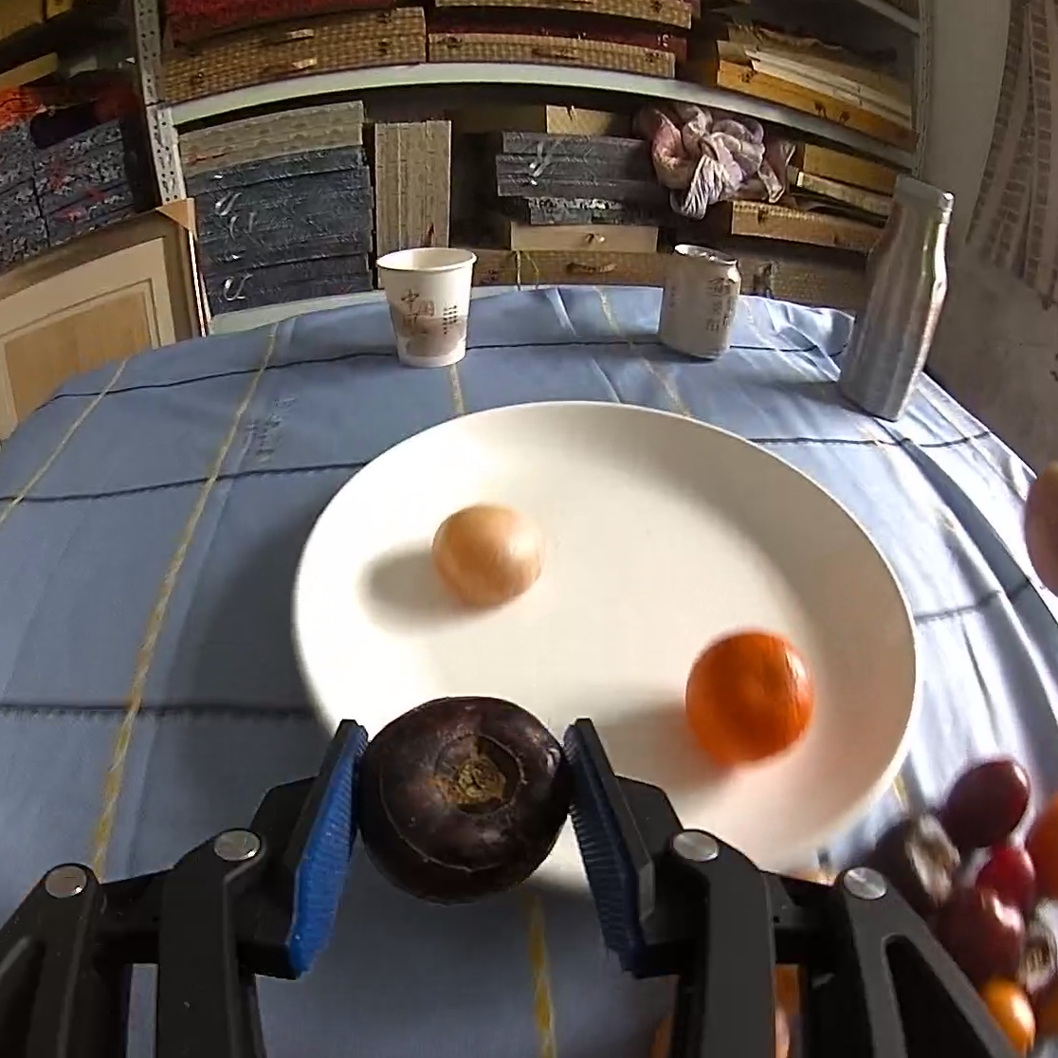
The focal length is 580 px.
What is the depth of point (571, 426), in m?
0.304
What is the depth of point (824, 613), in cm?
22.7
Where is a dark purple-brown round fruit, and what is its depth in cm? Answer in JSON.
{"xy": [461, 808], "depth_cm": 10.0}
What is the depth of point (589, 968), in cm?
14.9
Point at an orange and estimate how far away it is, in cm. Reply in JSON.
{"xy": [750, 696], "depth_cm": 16.3}
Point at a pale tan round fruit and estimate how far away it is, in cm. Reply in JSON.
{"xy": [487, 555], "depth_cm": 22.5}
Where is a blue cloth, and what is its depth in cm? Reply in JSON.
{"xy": [94, 575], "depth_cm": 27.1}
